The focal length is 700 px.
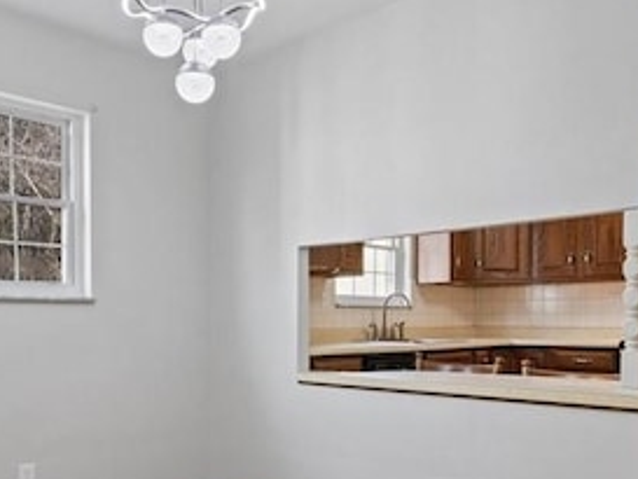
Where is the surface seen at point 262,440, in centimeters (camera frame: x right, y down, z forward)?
(-34, 119, 403)

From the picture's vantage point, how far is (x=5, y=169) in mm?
3547

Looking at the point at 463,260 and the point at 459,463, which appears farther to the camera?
the point at 463,260

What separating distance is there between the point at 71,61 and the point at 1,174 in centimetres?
73

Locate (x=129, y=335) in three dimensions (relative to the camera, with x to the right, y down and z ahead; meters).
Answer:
(-1.10, 0.55, 3.92)

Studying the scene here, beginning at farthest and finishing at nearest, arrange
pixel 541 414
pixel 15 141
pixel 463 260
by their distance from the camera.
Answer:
pixel 463 260
pixel 15 141
pixel 541 414

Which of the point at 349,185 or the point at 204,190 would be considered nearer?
the point at 349,185

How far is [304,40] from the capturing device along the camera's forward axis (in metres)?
4.06

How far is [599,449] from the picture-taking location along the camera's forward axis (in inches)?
110

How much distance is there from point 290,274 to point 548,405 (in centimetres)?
159

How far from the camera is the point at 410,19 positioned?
3610mm

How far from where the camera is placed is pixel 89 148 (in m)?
3.83

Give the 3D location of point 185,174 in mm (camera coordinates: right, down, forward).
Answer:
(-839, -393, 4365)

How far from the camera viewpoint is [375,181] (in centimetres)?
366

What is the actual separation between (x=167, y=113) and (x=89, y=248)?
1.01m

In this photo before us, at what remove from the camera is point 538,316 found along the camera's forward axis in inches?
251

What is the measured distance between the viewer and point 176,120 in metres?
4.34

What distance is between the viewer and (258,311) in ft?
13.5

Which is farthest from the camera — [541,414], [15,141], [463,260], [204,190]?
[463,260]

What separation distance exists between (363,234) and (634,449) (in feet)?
5.20

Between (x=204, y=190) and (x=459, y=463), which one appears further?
(x=204, y=190)

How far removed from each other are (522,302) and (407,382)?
331 centimetres

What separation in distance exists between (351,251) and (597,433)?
7.96 feet
